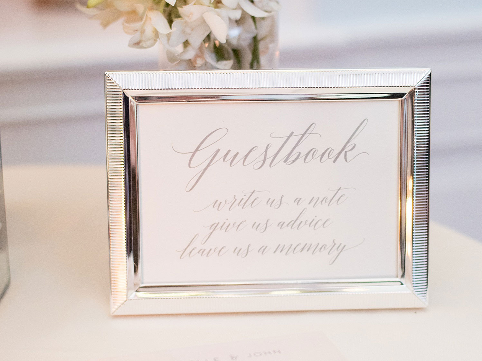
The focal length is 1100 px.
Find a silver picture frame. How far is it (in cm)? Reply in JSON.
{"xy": [267, 93], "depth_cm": 75.7}
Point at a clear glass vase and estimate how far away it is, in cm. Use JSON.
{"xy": [234, 48], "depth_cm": 82.8}
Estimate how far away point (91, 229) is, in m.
0.921
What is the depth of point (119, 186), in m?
0.755
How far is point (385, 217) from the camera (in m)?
0.776
